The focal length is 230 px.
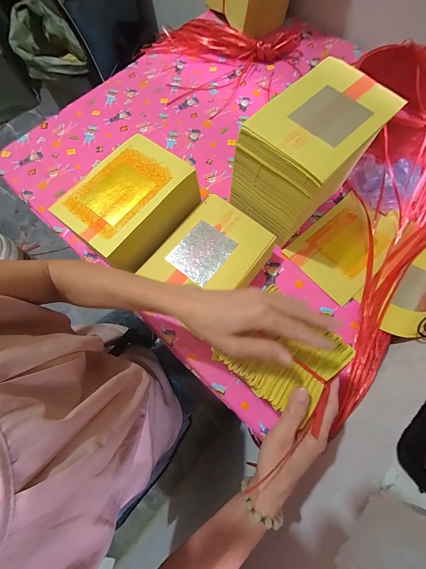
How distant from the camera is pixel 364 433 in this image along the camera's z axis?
344 mm

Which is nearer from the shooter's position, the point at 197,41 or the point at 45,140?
the point at 45,140

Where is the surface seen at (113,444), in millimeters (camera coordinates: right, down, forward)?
(-101, 161, 234)

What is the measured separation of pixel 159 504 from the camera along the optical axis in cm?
98.2

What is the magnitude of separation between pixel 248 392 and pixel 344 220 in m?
0.421

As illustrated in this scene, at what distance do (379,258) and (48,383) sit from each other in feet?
1.934

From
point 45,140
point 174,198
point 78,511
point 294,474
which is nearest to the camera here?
point 78,511

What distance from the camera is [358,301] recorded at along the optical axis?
460 millimetres

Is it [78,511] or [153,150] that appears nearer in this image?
[78,511]

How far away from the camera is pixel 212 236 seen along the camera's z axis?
0.441 metres

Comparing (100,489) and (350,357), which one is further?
(350,357)

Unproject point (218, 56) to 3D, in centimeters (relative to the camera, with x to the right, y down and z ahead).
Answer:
(1.6, -66.4, 67.6)

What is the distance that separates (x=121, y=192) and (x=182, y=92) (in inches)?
18.01

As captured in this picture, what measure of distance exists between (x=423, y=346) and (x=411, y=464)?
0.191 meters

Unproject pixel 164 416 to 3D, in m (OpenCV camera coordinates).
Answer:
(-0.098, 0.266, 0.469)

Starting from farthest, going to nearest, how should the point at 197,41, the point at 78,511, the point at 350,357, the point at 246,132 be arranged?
the point at 197,41, the point at 246,132, the point at 350,357, the point at 78,511

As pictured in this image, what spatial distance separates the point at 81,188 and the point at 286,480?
1.696 ft

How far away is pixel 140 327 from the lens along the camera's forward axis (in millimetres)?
642

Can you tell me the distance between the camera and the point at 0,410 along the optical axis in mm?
172

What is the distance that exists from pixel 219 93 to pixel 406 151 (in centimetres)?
49.4

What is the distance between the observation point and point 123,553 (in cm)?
90.1

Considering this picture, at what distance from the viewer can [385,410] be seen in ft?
1.124

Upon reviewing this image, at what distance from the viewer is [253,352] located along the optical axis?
23.7cm
